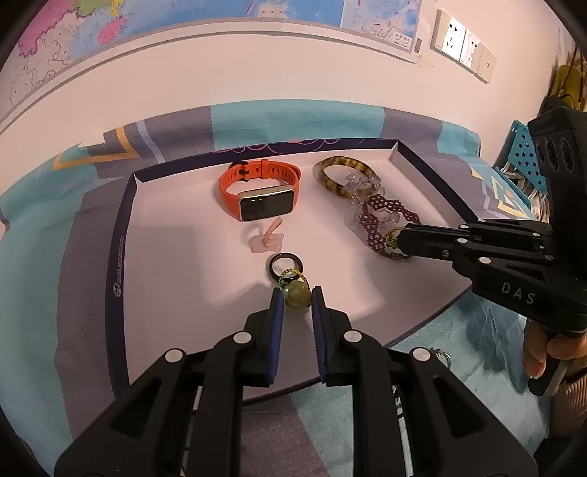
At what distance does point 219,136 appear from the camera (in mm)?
243

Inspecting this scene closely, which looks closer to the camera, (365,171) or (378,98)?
(365,171)

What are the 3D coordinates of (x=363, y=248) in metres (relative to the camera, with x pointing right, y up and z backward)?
(0.052, -0.009, -0.168)

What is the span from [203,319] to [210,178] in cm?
12.7

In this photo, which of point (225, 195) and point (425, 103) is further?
point (425, 103)

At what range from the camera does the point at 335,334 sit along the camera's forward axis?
0.083 m

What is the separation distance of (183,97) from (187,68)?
3.7 cm

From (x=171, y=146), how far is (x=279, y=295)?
23.0 cm

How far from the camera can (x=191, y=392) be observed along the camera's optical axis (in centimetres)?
6.1

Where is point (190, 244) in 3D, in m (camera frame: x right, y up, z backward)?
(-0.076, -0.005, -0.152)

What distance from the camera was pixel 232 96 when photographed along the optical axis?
0.755 ft

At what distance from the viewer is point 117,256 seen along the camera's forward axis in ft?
0.367

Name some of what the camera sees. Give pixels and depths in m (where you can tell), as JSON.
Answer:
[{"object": "small green-and-gold charm", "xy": [392, 239], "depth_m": 0.160}, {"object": "black ring", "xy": [287, 265]}, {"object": "orange watch band", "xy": [261, 191]}, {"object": "pink charm", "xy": [268, 239], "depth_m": 0.153}, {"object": "white-lined tray", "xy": [121, 235], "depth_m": 0.123}, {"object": "green jade bead", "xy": [295, 296], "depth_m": 0.125}]

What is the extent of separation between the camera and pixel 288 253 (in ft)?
0.504

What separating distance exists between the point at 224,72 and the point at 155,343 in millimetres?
273

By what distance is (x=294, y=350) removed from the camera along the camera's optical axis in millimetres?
116

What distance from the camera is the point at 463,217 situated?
18.5cm

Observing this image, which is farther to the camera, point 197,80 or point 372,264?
point 197,80
